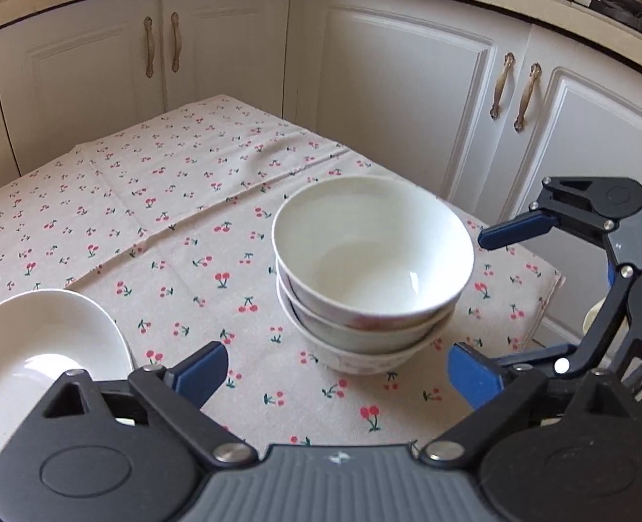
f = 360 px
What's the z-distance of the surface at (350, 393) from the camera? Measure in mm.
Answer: About 220 mm
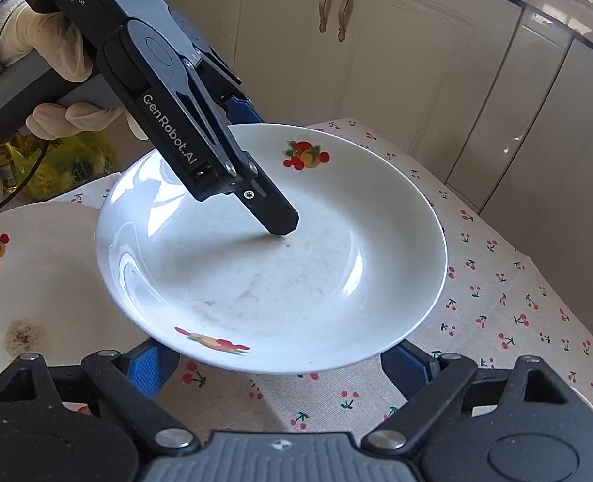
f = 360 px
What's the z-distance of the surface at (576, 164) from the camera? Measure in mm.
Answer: About 419 mm
